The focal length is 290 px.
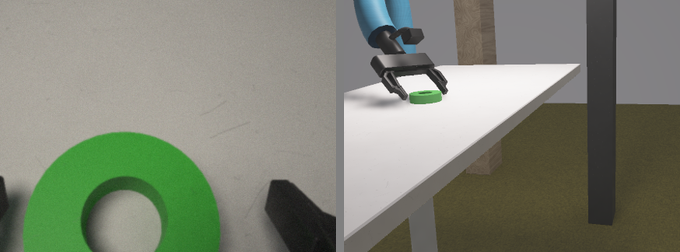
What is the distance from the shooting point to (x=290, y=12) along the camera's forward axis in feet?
0.684

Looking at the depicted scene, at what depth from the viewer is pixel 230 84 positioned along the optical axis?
0.169 meters

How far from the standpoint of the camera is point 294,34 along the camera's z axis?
19.8 centimetres

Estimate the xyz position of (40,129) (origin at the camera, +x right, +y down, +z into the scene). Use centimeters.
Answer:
(-6.3, 0.1, 13.8)

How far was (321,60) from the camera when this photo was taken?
7.45 inches

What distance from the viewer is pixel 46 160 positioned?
0.131 meters

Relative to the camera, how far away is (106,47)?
169 mm

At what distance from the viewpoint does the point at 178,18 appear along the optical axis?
0.623 feet

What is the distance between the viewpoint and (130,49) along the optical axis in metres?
0.171

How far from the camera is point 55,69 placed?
0.514 ft
